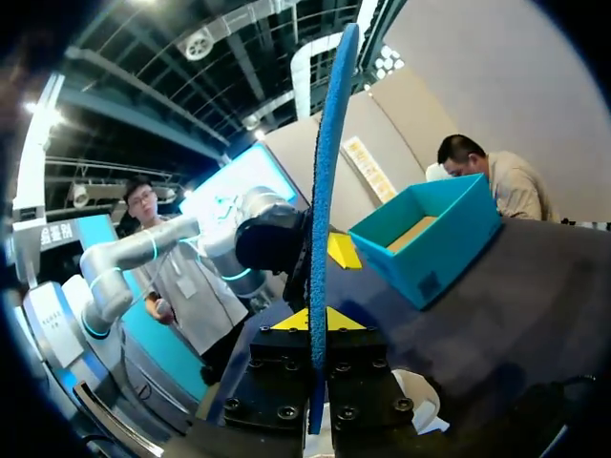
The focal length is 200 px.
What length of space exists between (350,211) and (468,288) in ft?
5.925

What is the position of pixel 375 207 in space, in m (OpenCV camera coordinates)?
(0.633, -0.305, 2.187)

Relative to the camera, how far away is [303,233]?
0.263 m

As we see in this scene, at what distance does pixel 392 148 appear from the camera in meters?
2.108

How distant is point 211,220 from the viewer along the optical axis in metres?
1.714

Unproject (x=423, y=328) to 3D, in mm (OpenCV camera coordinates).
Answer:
(187, 169, 298)

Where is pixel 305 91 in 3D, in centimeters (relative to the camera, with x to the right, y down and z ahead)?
(-36.4, -393.8, 449.2)

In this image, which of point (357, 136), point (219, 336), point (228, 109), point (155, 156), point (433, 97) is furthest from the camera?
point (228, 109)

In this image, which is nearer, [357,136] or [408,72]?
[408,72]

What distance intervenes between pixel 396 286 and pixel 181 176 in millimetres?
6591

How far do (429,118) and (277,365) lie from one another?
2.288 metres

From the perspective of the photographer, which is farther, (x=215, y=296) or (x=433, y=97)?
(x=433, y=97)

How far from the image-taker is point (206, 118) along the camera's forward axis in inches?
160.76

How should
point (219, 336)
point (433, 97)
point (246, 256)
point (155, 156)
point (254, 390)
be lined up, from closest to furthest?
point (254, 390), point (246, 256), point (219, 336), point (433, 97), point (155, 156)

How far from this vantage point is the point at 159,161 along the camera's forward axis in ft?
12.774

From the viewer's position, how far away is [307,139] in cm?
195.6

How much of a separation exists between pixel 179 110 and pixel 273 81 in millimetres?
2562

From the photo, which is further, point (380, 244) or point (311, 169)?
point (311, 169)

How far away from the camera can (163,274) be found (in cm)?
74.4

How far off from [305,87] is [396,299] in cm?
568.4

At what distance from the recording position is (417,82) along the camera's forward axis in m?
1.392

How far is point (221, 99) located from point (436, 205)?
5456 mm

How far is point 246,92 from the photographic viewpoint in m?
4.102
